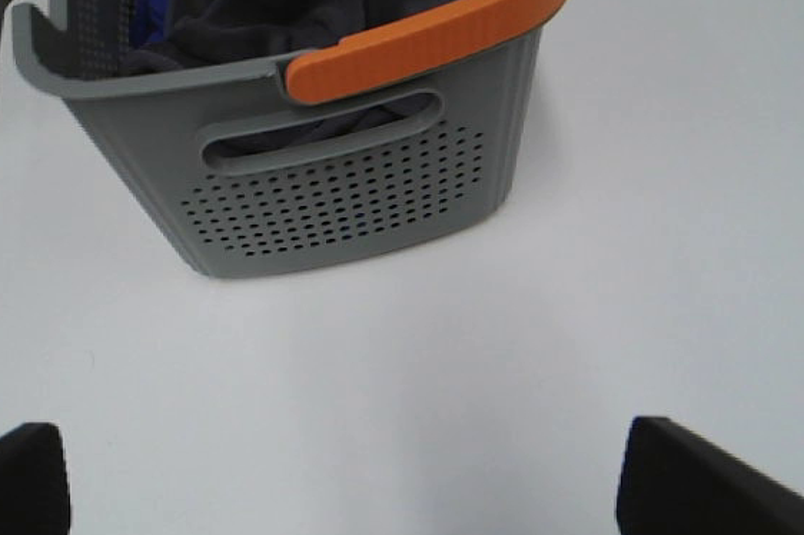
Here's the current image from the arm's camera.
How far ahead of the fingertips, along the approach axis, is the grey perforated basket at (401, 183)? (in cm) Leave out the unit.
29.0

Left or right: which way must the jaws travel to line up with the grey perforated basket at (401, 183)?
right

